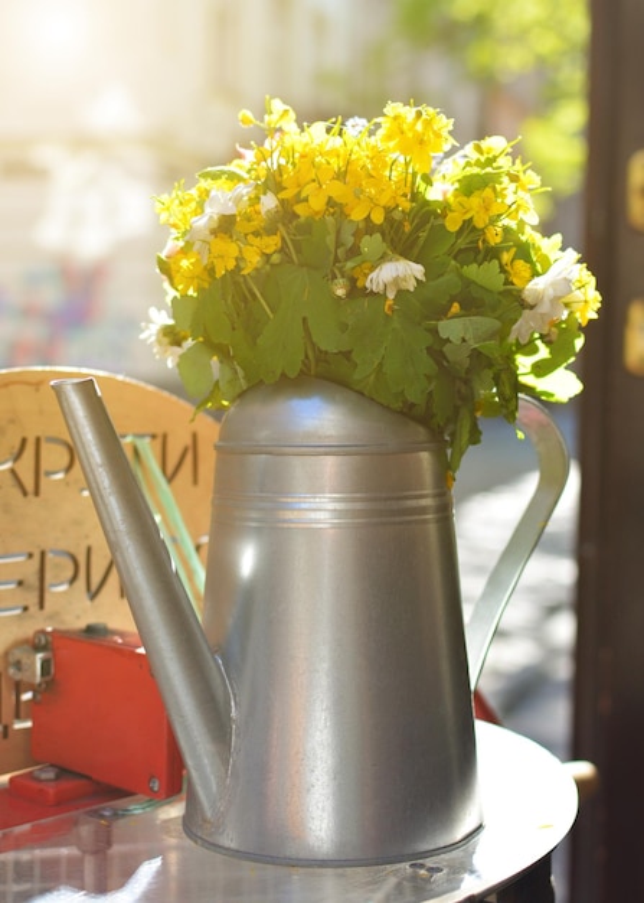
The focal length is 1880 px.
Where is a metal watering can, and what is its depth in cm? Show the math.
Location: (316, 623)
Opposite edges: (268, 385), (368, 861)
Size in the image = √((368 - 268)² + (861 - 385)²) = 486 px
Actual size ≈ 27.6 cm
Distance = focal length · actual size / size in the image = 1880 · 27.6 / 486 = 106.8 cm
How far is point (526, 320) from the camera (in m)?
1.070
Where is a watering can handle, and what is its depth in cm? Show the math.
Location: (523, 531)
Opposite edges: (471, 687), (549, 416)
Size in the image = √((549 - 471)² + (687 - 416)²) = 282 px
Actual size ≈ 17.9 cm
Distance = focal length · actual size / size in the image = 1880 · 17.9 / 282 = 119.3 cm
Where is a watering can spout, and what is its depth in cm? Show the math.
Location: (151, 595)
Opposite edges: (74, 378), (221, 789)
Size in the image = √((221 - 74)² + (789 - 378)²) = 436 px
Actual size ≈ 24.8 cm
Distance = focal length · actual size / size in the image = 1880 · 24.8 / 436 = 106.9 cm
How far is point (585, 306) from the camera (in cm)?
110.4
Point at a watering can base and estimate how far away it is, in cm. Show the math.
Location: (327, 860)
Opposite edges: (186, 834), (468, 843)
Size in the image = √((468 - 186)² + (843 - 834)²) = 282 px
Actual size ≈ 15.8 cm
Distance = focal length · actual size / size in the image = 1880 · 15.8 / 282 = 105.3 cm
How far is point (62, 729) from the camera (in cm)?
121.8
